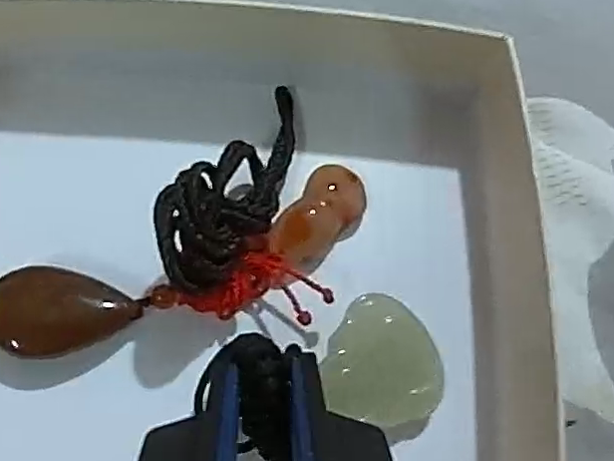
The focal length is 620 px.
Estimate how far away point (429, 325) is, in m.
0.15
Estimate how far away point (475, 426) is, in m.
0.14
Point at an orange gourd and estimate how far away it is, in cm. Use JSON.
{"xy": [324, 217], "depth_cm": 16.1}
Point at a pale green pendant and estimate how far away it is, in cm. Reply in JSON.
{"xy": [384, 366], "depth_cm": 13.9}
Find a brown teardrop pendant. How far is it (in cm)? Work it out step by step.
Location: (50, 311)
Edges: (65, 267), (65, 355)
Apparent size = 355 - 267 = 88 px
Physical size ≈ 2.2 cm
Distance = focal length · physical size / apparent size = 620 · 2.2 / 88 = 15.5 cm
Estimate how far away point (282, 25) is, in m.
0.16
